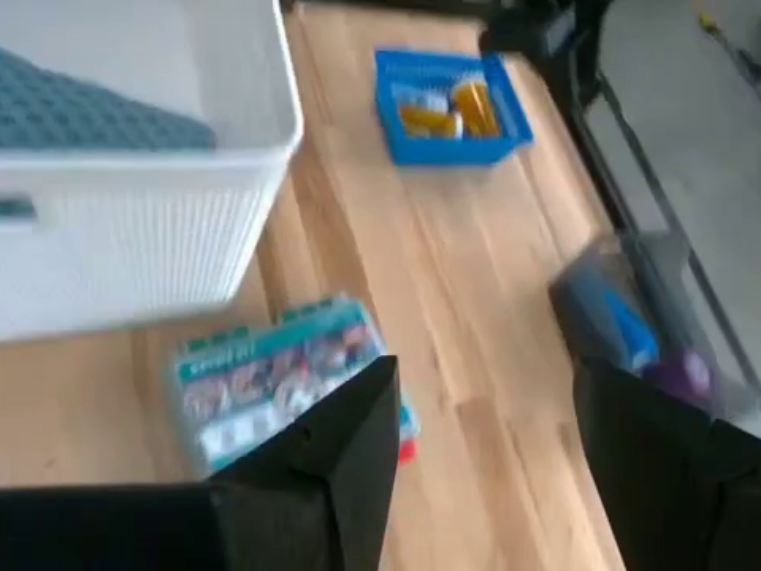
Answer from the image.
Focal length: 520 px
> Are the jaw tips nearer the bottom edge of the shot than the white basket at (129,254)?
yes
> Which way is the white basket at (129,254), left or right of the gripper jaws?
left
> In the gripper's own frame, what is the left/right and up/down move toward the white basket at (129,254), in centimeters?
left 18.0; down 2.3
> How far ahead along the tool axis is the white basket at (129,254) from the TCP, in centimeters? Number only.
16.5
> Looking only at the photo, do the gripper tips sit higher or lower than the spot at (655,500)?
higher
